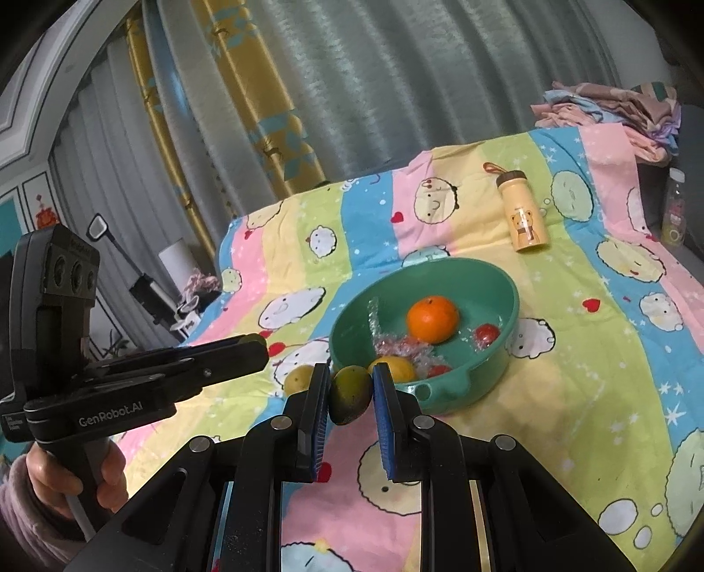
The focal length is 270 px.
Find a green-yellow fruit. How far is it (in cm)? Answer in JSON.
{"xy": [350, 394], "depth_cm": 10.9}
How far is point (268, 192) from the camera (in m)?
1.094
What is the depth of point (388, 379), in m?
0.106
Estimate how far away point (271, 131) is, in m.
0.886
